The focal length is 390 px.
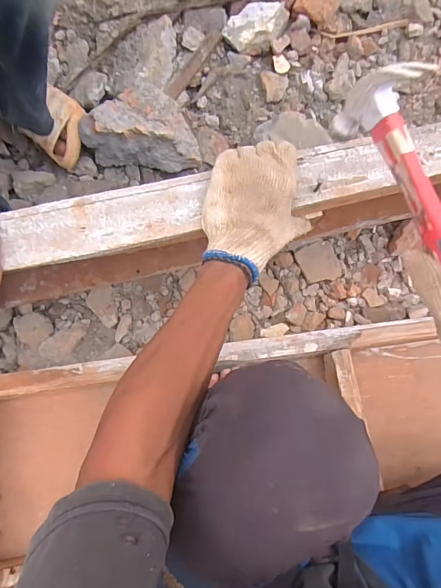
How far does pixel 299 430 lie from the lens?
222 millimetres

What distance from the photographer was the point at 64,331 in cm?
70.6

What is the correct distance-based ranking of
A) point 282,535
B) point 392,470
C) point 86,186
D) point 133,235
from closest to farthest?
point 282,535
point 133,235
point 392,470
point 86,186

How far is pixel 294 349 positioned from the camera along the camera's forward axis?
0.666 meters

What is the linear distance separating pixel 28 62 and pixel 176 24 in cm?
41.5

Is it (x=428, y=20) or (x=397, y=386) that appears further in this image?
(x=428, y=20)

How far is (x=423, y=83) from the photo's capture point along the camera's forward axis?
852 mm

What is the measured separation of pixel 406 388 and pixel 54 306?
66.3cm

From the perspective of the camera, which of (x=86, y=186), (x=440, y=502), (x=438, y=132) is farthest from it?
(x=86, y=186)

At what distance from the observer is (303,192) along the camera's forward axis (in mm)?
440

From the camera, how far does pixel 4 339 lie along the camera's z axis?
70.5 centimetres

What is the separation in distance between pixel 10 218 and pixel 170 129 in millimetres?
395

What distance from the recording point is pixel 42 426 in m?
0.672

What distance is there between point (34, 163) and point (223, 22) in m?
0.497

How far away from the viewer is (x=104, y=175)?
795 mm

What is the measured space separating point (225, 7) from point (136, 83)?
27.7 cm

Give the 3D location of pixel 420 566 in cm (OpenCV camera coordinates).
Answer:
(23.8, 32.3, 46.0)

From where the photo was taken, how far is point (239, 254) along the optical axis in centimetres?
38.4

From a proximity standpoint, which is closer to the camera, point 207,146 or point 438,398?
point 438,398

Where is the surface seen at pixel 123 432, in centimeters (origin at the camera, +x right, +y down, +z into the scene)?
(-6.3, 9.0, 25.4)

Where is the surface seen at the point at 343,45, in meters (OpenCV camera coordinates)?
(0.267, -0.540, 0.846)

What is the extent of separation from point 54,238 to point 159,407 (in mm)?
236

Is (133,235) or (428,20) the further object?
(428,20)
